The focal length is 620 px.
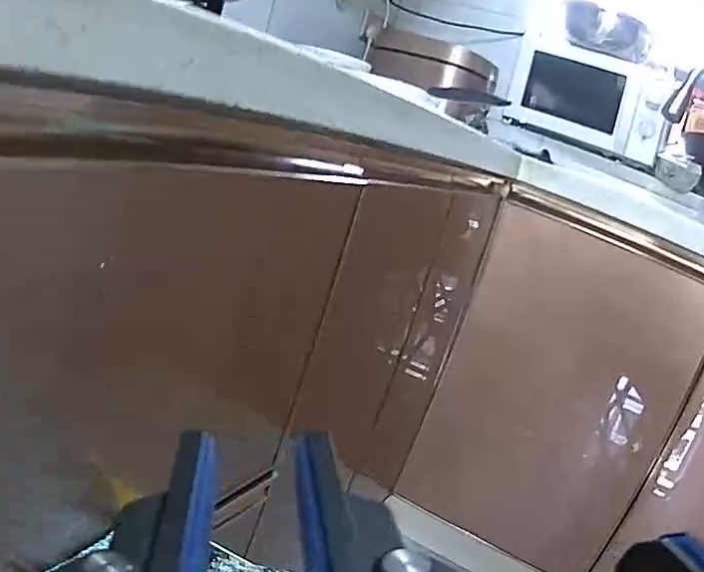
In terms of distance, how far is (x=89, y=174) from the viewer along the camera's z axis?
0.258 metres

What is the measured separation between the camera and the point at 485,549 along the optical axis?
113.5 centimetres

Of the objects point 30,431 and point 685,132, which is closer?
point 30,431

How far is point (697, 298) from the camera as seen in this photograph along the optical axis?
0.925m

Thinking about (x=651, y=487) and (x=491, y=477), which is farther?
(x=491, y=477)

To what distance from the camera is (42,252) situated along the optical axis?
0.251 m

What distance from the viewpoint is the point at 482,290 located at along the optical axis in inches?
43.05

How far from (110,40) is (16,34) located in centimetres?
4.7

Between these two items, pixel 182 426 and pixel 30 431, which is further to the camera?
pixel 182 426

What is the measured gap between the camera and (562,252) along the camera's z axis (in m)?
1.024

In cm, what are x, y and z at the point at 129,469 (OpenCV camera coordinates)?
(-14.6, 12.4, 37.7)

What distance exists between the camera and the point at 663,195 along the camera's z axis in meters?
1.396

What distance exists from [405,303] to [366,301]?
0.430 feet

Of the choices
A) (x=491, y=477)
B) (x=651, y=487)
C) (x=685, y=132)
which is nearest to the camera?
(x=651, y=487)

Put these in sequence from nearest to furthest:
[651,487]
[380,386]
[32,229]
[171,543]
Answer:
1. [171,543]
2. [32,229]
3. [380,386]
4. [651,487]

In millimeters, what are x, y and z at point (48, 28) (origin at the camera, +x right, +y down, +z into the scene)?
(-114, -101, 201)

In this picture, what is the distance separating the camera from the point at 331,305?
562 millimetres

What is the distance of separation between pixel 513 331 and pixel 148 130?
900mm

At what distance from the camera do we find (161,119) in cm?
28.6

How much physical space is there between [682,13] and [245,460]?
5.067ft

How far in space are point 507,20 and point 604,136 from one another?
413mm

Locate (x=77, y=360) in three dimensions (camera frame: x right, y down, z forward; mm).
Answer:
(-143, 40, 297)

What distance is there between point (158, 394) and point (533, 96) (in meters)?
1.421
